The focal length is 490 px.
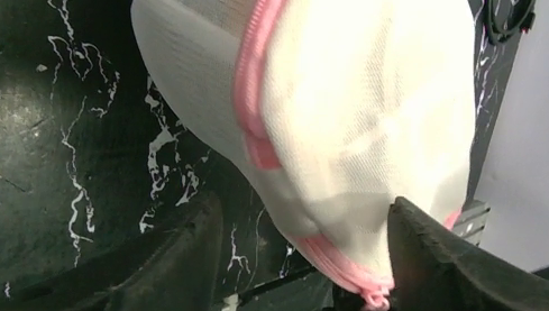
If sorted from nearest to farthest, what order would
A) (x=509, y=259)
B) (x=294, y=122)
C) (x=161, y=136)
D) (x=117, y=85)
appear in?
(x=294, y=122) → (x=117, y=85) → (x=161, y=136) → (x=509, y=259)

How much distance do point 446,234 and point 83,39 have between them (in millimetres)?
158

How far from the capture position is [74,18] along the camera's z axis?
191 mm

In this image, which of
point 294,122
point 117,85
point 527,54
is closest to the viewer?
point 294,122

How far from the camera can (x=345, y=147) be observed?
0.136 meters

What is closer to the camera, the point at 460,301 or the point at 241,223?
the point at 460,301

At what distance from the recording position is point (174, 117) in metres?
0.240

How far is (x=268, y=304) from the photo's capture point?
35.5 cm

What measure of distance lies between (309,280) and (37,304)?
0.333m

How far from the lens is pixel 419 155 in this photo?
6.44 inches

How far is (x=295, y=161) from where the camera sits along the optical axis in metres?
0.125

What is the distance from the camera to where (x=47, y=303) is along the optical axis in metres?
0.070

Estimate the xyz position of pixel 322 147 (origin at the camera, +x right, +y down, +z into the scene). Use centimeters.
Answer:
(1.3, -0.2, 13.1)

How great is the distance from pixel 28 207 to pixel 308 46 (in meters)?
0.143

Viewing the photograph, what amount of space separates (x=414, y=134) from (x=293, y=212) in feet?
0.172

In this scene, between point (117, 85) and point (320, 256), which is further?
point (117, 85)

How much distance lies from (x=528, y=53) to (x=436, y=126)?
564 mm

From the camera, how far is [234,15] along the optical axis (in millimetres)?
126

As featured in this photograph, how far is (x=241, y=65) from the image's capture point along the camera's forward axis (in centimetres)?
11.5

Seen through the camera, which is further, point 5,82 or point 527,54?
point 527,54

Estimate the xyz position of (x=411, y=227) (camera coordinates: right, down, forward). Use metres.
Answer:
(0.033, 0.017, 0.115)

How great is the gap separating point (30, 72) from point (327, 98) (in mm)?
121

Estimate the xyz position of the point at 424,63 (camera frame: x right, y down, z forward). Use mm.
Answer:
(49, -30, 155)
